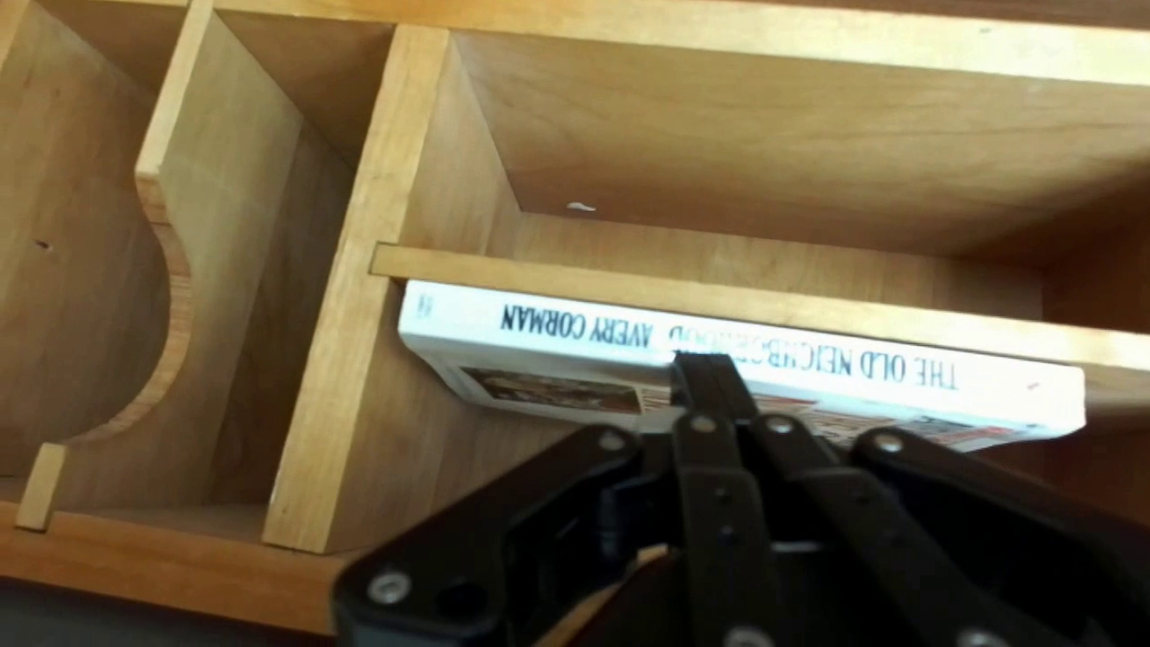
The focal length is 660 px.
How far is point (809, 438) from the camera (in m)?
0.124
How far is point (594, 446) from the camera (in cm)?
11.7
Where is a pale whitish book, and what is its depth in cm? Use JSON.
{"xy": [541, 356], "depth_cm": 18.1}
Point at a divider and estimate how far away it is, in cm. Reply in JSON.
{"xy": [217, 155], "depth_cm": 22.4}
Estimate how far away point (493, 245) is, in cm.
29.4
